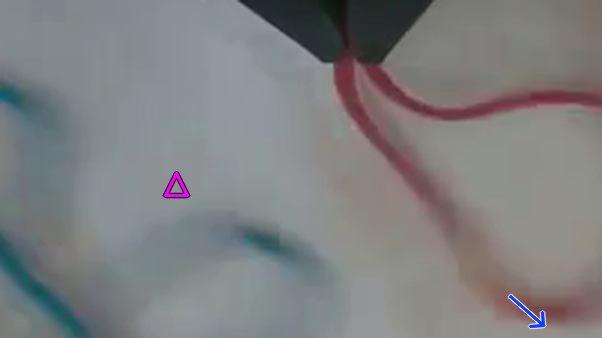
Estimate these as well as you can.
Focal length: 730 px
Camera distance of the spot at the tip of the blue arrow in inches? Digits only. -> 5.3
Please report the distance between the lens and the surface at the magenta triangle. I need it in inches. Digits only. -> 5.3
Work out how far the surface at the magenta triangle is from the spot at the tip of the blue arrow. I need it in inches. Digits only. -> 2.9
